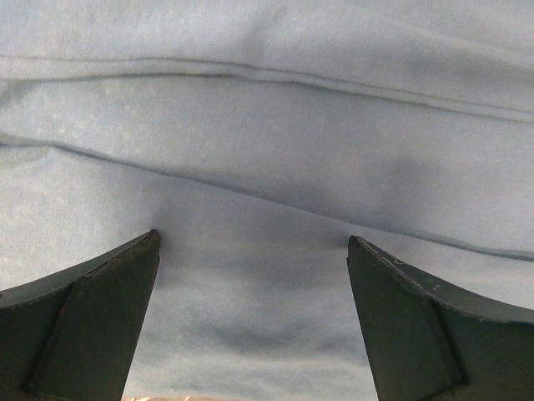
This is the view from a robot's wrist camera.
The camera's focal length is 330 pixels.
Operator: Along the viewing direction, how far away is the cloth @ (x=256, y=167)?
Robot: 15 centimeters
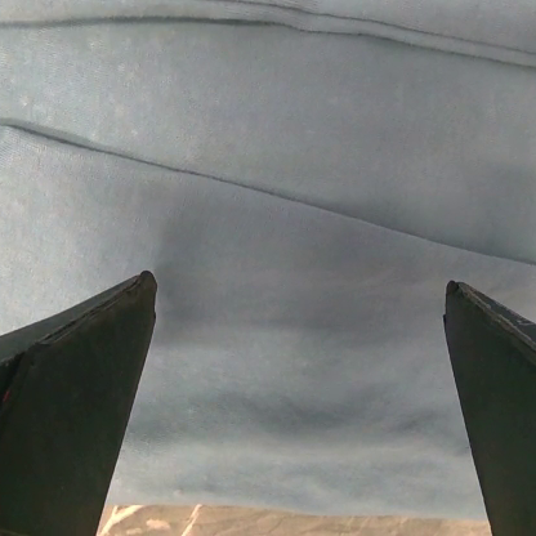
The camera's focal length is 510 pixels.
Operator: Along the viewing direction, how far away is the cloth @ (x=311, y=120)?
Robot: 15 centimeters
